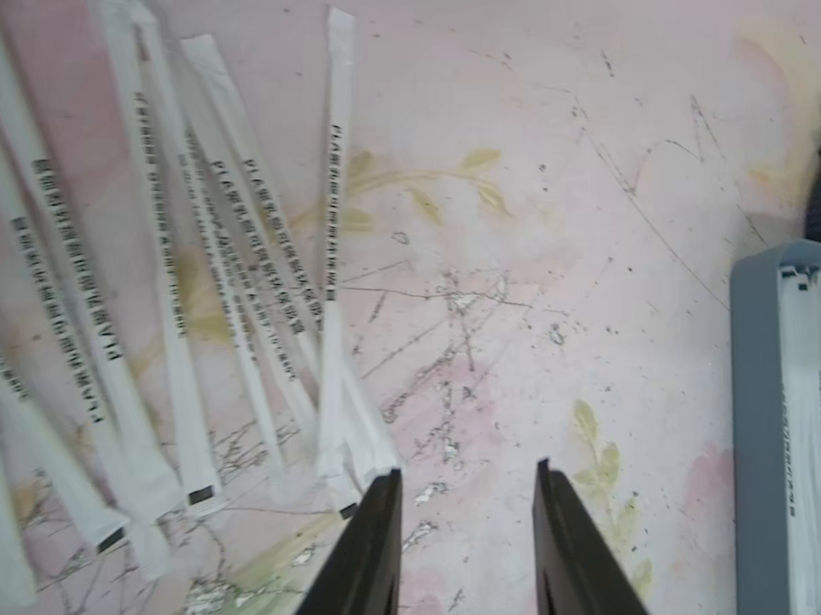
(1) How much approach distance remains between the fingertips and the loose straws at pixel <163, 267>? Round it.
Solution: 13 centimeters
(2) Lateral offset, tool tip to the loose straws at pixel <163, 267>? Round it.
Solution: left: 15 centimeters
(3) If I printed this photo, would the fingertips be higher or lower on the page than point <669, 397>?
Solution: lower
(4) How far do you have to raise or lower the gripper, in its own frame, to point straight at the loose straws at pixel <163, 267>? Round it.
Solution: down: 2 centimeters
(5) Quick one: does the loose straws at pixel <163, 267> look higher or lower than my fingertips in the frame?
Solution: higher
